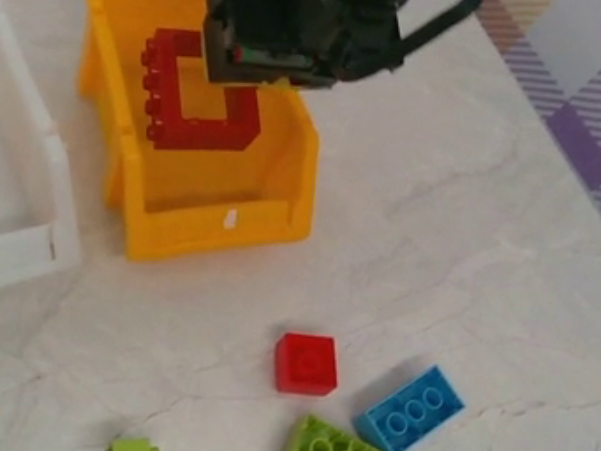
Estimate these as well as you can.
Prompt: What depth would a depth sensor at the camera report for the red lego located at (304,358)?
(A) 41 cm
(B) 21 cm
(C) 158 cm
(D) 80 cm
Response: A

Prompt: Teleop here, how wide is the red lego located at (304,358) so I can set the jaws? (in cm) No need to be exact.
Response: 4 cm

